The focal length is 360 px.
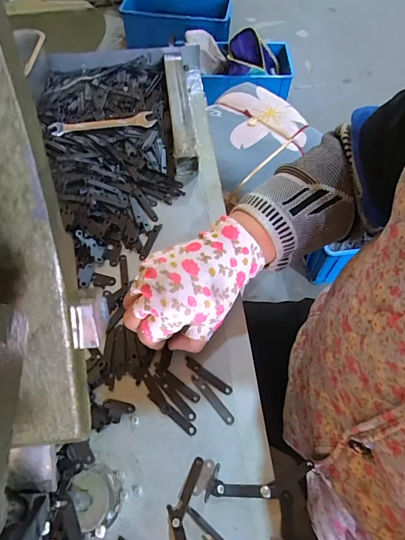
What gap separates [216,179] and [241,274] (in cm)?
19.9

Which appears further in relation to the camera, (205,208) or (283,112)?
(283,112)

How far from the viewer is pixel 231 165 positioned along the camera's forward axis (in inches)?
33.61

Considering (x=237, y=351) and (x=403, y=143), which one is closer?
(x=403, y=143)

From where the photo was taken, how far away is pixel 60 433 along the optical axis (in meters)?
0.160

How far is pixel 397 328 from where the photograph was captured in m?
0.234

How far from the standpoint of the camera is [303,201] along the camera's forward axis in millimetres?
340

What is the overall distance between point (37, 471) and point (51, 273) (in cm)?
11.7

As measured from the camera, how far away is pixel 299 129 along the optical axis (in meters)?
0.914

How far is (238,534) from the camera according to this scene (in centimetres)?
27.9

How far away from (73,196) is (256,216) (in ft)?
0.787

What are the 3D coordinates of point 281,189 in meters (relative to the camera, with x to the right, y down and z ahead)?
(0.077, -0.079, 0.349)

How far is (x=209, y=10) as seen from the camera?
6.900ft

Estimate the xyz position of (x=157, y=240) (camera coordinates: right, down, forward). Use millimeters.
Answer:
(-53, -34, 421)

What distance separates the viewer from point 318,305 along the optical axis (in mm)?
475

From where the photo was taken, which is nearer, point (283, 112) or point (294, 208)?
point (294, 208)

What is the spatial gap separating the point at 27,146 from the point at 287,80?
1.790 metres

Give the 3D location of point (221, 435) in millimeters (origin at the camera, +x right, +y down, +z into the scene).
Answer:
(16, 146, 315)

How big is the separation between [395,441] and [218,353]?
0.164 meters

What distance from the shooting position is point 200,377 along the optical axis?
0.339 m

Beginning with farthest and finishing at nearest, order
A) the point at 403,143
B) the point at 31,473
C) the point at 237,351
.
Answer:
the point at 237,351 → the point at 403,143 → the point at 31,473

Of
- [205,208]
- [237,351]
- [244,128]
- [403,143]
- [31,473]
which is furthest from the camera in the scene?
[244,128]

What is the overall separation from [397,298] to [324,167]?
16.9cm
